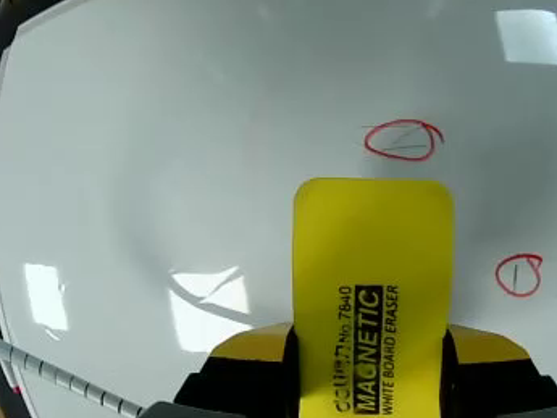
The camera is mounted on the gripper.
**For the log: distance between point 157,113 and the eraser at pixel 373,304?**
7.0 inches

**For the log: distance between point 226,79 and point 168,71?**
1.7 inches

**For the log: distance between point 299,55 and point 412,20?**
2.9 inches

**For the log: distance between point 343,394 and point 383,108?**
5.7 inches

